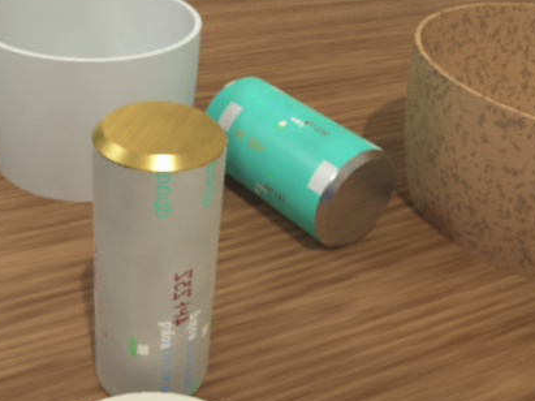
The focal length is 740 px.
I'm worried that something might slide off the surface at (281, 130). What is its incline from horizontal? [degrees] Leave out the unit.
34

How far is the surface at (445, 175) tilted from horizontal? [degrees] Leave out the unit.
81

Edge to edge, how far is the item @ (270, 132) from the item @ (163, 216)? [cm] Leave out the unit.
10.0

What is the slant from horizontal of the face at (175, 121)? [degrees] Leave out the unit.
0

